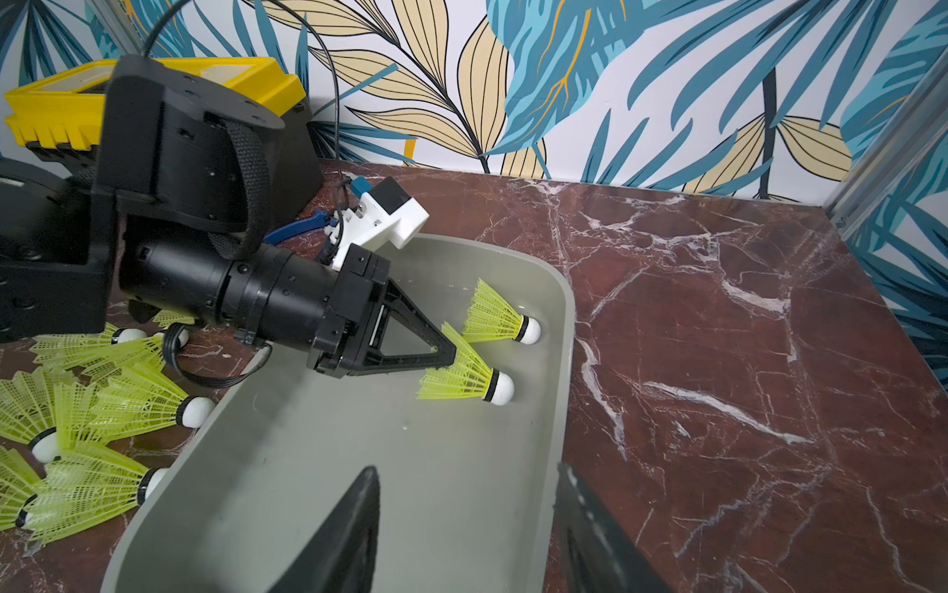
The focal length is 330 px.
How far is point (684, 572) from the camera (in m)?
0.231
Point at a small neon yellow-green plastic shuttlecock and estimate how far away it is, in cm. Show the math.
Pixel: (97, 485)
Edges: (74, 448), (105, 520)
Size in pixels = √((105 - 74)² + (520 - 448)²) = 78 px
Physical size ≈ 6.4 cm
Depth = focal length × physical size / size in pixels = 330 × 6.4 / 78 = 27.1 cm
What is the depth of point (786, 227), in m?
0.447
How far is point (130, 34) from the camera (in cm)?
60.7
